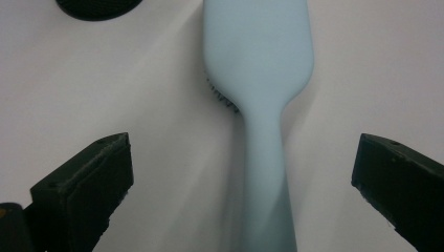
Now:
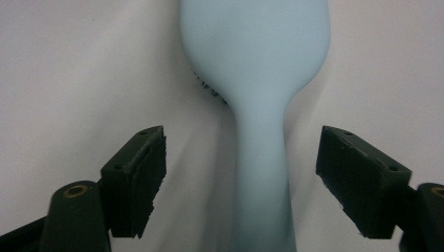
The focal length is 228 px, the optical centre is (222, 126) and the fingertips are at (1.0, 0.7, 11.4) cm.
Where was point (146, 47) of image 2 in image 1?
[173, 68]
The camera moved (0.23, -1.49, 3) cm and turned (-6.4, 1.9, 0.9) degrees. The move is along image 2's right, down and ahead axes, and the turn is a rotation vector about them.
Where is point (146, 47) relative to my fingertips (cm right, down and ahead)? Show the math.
Same point in image 1: (173, 68)
Lens distortion: small
Corrected for the turn = (173, 68) rotated by (6.4, -1.9, -0.9) degrees = (162, 40)
Shift in x = 162 - 146 = 16 px
Pixels from centre = 162 - 222 = -60 px
Depth = (focal length * move right - pixels from centre * move ahead) / shift = (228 * 0.23 - (-60) * 3) / 16 = (52.44 - (-180)) / 16 = 232.44 / 16 = 14.5 cm
Right of the camera = (x - centre x) * depth / focal length = (146 - 222) * 14.5 / 228 = -4.8 cm
Down from the camera = (y - centre y) * depth / focal length = (47 - 126) * 14.5 / 228 = -5.0 cm
Offset = (right, down, depth) - fingertips = (-4.8, -5.0, 14.5) - (1.0, 0.7, 11.4) = (-5.8, -5.7, 3.1) cm
Between the fingers? no
